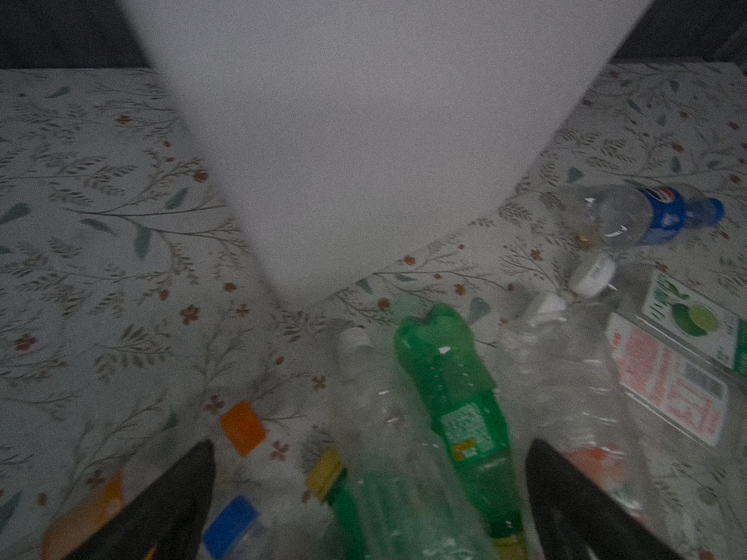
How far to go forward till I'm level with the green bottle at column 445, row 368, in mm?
Approx. 113 millimetres.
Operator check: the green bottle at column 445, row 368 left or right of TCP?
Should be right.
